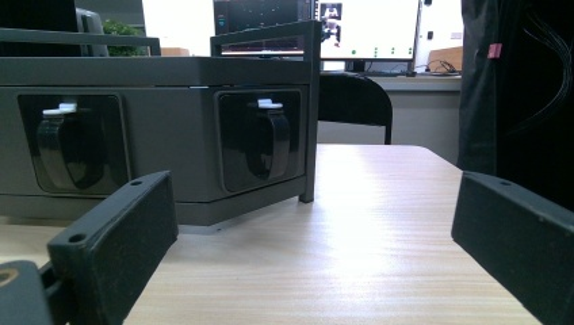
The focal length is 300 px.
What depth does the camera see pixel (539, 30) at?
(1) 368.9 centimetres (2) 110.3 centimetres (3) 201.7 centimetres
2
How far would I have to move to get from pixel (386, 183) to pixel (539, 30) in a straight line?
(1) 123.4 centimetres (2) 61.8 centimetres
1
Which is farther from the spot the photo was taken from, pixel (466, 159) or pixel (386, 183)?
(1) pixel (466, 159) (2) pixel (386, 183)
1
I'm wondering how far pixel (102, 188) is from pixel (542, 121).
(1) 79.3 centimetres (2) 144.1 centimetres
2
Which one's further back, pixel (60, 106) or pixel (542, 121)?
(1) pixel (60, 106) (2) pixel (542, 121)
2
